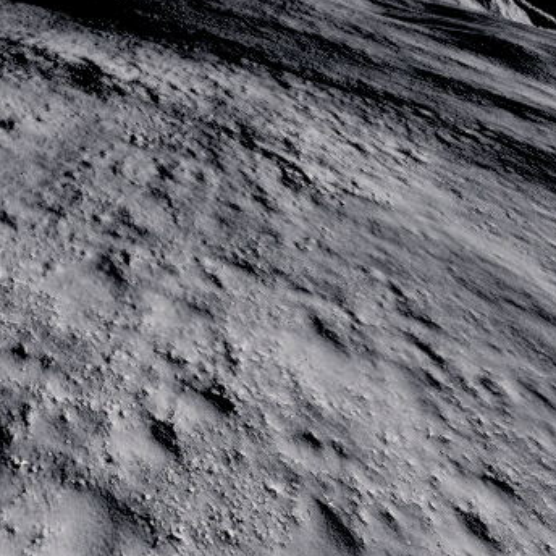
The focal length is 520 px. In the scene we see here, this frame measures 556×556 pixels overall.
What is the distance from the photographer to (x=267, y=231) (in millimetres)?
12949

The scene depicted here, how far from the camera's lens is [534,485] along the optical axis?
800 centimetres

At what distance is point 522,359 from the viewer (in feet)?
37.0

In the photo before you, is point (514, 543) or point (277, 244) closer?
point (514, 543)

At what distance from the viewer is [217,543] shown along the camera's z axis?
18.1ft

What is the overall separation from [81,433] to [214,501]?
1741 millimetres

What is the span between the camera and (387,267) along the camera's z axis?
13278 millimetres

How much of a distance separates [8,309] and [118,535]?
3925mm

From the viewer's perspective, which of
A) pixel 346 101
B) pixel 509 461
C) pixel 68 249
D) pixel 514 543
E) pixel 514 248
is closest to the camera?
pixel 514 543

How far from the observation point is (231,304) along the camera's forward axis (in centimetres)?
956

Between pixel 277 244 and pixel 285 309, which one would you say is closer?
pixel 285 309

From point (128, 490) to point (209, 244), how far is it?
255 inches

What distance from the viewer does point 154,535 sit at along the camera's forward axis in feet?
17.6

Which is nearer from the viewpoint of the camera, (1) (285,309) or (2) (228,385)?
(2) (228,385)

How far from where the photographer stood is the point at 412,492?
709 cm

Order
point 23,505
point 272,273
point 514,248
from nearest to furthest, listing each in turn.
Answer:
1. point 23,505
2. point 272,273
3. point 514,248

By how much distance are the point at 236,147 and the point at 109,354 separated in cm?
1280

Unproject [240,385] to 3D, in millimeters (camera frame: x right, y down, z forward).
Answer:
(-588, 1565, 7730)

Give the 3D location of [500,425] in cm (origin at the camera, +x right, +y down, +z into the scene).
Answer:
(364, 241, 901)

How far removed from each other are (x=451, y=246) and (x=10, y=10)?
3843cm

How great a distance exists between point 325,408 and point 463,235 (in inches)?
449

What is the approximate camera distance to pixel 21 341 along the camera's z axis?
7009 mm

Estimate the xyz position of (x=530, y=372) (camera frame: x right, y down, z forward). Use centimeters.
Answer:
(504, 186, 1092)
